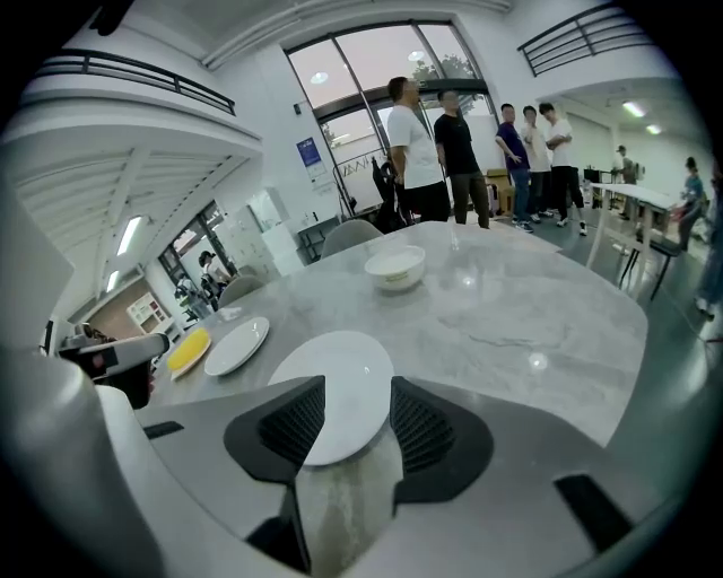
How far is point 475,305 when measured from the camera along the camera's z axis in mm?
192

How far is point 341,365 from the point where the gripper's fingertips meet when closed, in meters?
0.086

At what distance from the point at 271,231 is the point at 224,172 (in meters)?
1.674

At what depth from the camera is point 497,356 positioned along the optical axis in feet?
0.427

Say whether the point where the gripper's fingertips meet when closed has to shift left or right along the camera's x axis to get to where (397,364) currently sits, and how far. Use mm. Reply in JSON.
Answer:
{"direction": "right", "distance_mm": 49}

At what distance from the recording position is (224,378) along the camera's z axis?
235mm

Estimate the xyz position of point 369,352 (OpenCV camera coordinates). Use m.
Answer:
(0.014, 0.068, 0.185)

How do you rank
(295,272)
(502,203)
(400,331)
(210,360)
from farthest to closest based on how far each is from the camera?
(502,203) > (295,272) > (210,360) > (400,331)

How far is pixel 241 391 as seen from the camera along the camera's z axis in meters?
0.201

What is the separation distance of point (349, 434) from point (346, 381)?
0.181 feet

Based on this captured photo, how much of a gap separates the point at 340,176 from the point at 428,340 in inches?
126.03

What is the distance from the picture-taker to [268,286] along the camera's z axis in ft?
1.919

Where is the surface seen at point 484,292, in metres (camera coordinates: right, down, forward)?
(0.174, 0.001, 0.202)

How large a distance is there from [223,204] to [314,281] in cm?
377.4

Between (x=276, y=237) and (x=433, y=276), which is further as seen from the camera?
(x=276, y=237)

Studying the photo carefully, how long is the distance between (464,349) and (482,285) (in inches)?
4.64

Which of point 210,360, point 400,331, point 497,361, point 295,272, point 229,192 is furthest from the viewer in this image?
point 229,192

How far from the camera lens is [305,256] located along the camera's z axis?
293.0 centimetres

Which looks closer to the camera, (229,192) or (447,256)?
(447,256)

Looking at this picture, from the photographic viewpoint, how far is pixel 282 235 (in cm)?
255.5

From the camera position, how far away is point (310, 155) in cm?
234.2

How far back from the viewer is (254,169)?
239.3 cm

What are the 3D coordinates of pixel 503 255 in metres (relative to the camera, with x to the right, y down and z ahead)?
(0.263, -0.066, 0.248)

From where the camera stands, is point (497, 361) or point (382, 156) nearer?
point (497, 361)

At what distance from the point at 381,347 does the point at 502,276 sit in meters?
0.212

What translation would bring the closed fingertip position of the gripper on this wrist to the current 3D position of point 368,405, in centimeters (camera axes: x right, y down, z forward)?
(1.7, 4.7, 2.8)

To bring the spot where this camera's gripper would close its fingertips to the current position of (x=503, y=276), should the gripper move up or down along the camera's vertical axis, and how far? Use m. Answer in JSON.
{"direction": "up", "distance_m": 0.078}
